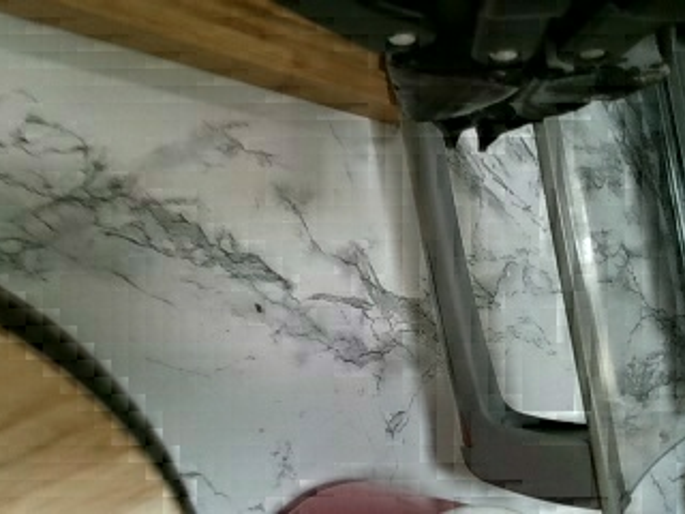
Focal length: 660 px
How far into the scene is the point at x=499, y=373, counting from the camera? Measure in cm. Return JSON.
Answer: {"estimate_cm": 32.8}
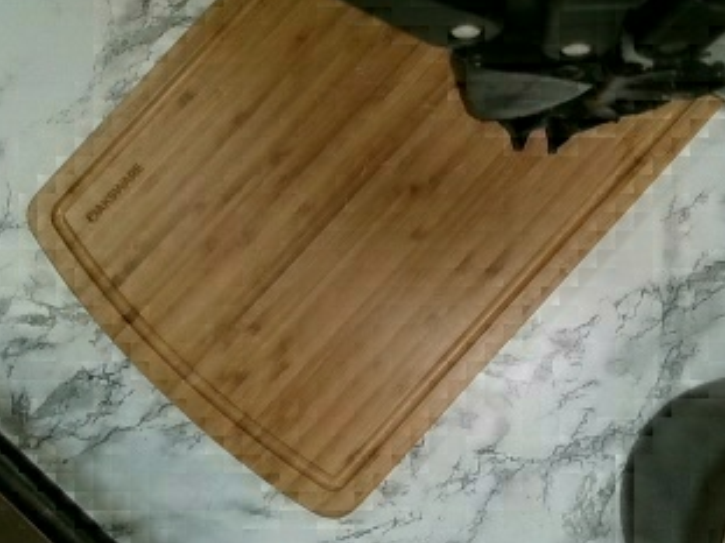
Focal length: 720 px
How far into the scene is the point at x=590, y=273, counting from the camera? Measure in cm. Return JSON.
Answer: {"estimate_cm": 46.2}
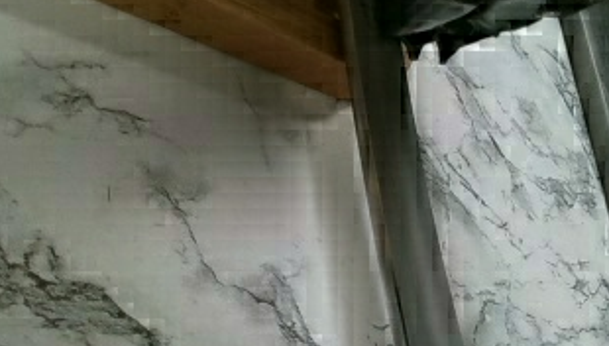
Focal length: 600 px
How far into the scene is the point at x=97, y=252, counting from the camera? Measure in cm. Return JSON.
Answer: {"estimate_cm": 14.6}
